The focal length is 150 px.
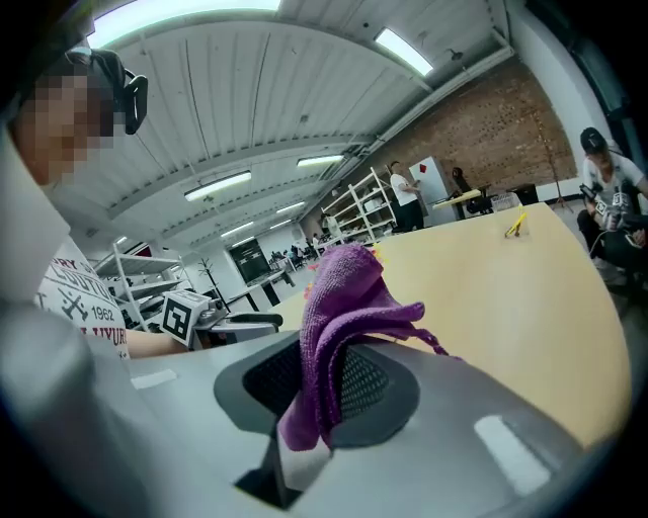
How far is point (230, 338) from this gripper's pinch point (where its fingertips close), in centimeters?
16.1

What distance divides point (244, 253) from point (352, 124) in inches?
200.59

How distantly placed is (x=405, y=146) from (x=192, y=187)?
4.760 m

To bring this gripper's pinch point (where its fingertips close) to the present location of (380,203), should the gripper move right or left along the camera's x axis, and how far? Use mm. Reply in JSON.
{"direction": "right", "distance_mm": 1617}

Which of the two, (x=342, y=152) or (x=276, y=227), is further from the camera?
(x=276, y=227)

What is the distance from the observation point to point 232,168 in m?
2.431

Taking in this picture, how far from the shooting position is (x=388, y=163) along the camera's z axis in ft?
11.667

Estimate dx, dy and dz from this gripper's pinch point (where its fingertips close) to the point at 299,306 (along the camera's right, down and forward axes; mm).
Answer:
(-91, 181, 579)

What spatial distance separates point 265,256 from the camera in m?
5.463

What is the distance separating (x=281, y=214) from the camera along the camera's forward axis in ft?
18.440

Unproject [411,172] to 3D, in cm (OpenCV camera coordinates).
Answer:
(189.8, -173.1, 269.2)

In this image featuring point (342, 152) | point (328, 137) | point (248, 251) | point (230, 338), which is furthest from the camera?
point (248, 251)

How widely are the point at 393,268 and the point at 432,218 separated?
3.124 meters

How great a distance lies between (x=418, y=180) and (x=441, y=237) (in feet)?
9.566

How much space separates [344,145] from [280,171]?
178.8 cm

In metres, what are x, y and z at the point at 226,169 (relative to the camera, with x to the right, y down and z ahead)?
(-1.739, -1.597, 2.364)

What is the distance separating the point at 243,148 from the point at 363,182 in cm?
305.2

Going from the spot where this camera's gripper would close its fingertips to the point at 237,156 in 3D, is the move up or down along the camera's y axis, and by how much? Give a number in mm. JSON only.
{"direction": "up", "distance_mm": 1720}

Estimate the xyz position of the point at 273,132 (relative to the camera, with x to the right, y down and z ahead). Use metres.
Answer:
(-0.783, -2.089, 2.122)

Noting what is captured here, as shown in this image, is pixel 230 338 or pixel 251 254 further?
pixel 251 254

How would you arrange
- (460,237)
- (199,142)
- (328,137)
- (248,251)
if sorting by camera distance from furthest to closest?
(248,251)
(328,137)
(199,142)
(460,237)

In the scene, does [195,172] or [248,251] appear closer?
[195,172]

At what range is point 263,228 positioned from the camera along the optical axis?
5436mm

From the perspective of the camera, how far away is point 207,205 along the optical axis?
3255mm

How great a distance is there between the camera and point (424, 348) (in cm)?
19.6

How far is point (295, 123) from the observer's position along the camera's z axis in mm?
2133

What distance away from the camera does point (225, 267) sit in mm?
5028
